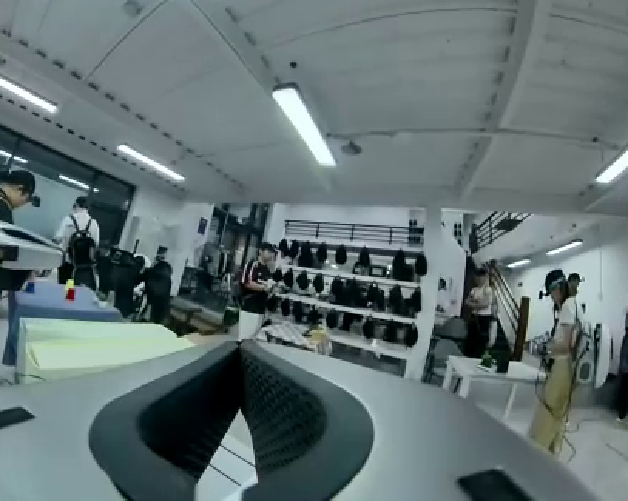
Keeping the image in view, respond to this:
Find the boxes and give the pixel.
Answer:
(104, 352)

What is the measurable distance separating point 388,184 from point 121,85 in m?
3.81

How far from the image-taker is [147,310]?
1979 millimetres

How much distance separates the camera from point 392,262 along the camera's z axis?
9.874 feet

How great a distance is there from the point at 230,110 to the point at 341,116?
1177 mm

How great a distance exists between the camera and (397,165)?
3028 mm

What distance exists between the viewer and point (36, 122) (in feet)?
5.68

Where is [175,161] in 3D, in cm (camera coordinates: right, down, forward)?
(-219.5, -145.8, 315.0)

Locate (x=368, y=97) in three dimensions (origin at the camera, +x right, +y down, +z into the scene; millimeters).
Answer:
(549, -1334, 1901)

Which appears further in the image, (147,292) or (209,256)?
(209,256)

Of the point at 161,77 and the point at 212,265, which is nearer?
the point at 161,77

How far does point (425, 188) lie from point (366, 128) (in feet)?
5.40

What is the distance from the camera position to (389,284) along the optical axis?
2925mm

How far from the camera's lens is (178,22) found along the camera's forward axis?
103.9 cm

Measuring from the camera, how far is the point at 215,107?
206.8 cm

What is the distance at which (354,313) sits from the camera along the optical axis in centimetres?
304.3

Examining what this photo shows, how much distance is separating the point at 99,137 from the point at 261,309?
385.4cm
